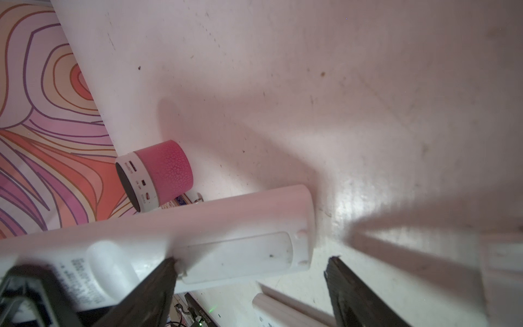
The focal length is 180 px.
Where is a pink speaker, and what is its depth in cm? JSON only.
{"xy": [155, 175], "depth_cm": 17.9}
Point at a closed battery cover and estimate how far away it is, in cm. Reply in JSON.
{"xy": [235, 255], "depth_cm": 9.3}
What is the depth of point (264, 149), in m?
0.12
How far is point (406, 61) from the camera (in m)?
0.06
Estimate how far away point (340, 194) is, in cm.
9.3
